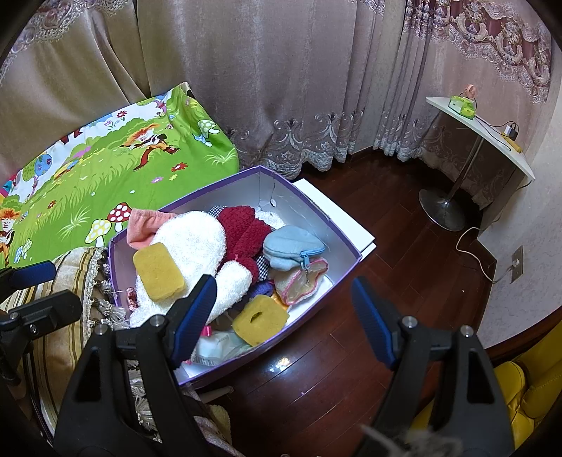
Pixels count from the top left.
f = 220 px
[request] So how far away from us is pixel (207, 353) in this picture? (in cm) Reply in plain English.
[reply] It's 19.6 cm away.
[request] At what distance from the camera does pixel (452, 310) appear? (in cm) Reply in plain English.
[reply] It's 77.0 cm away.
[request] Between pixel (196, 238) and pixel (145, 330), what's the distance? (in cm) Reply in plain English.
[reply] About 22.5 cm.
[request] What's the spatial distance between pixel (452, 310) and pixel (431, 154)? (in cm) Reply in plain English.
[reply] They're about 119.0 cm apart.
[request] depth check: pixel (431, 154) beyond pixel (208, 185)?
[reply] Yes.
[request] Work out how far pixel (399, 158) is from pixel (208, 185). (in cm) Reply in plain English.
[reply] Best guess: 158.5 cm.
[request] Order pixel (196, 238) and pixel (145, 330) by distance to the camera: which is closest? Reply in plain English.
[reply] pixel (145, 330)
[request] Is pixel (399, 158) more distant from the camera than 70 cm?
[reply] Yes.
